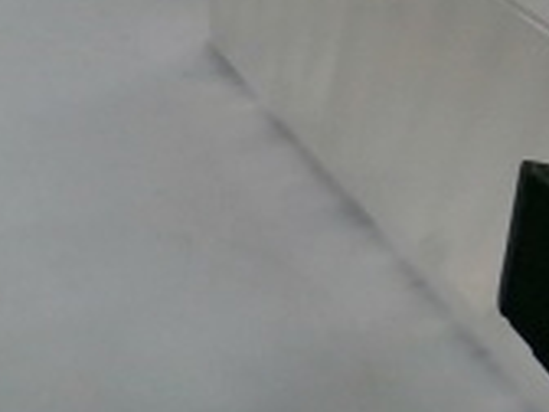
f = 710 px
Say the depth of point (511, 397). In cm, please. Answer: 19.7
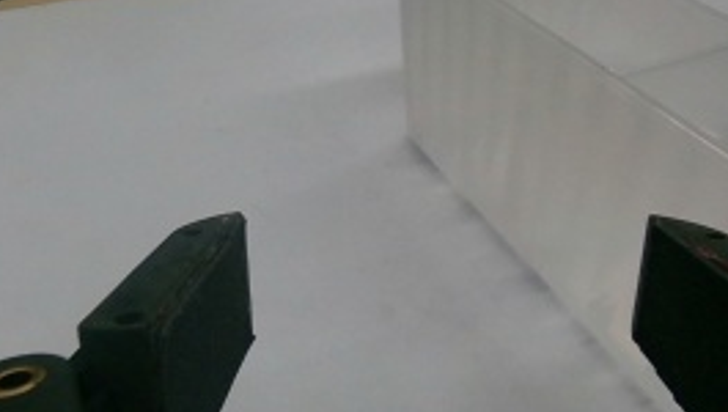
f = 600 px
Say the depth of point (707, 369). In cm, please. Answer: 8.2
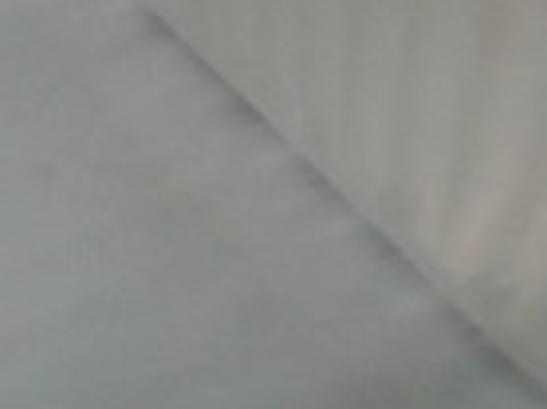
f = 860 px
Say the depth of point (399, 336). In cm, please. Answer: 18.6
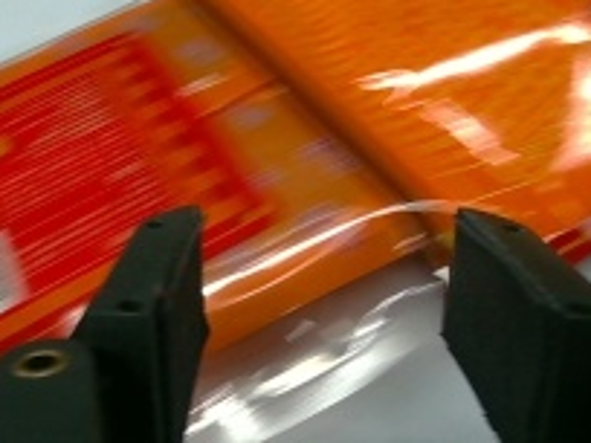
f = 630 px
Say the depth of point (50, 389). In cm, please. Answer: 6.3
